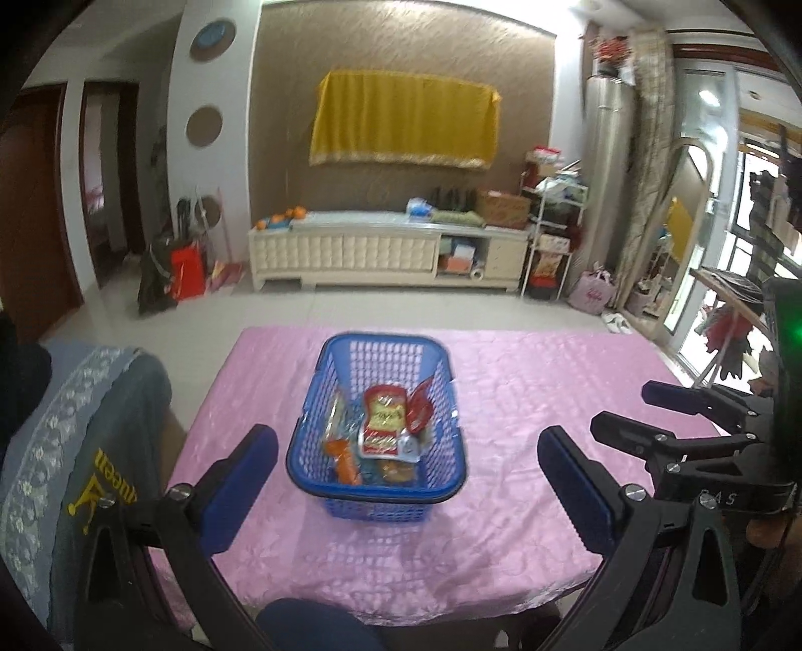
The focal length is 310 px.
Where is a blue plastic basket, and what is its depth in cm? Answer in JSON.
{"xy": [355, 362], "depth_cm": 47.6}
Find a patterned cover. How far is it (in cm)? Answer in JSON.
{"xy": [499, 548], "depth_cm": 31.0}
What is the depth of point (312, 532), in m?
0.31
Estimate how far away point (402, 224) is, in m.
1.65
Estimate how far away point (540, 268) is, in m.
1.84
